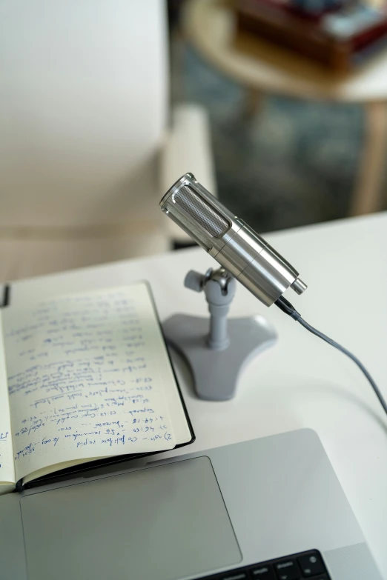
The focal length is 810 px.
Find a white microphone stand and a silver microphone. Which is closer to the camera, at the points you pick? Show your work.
White microphone stand: at (217, 336), depth ≈ 79.2 cm
Silver microphone: at (230, 241), depth ≈ 68.7 cm
Comparison: 68.7 < 79.2
Closer: silver microphone
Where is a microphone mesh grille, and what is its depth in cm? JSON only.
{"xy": [202, 212], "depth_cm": 68.6}
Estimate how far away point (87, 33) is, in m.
1.038
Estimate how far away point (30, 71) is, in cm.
106.3
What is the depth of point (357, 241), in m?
0.927
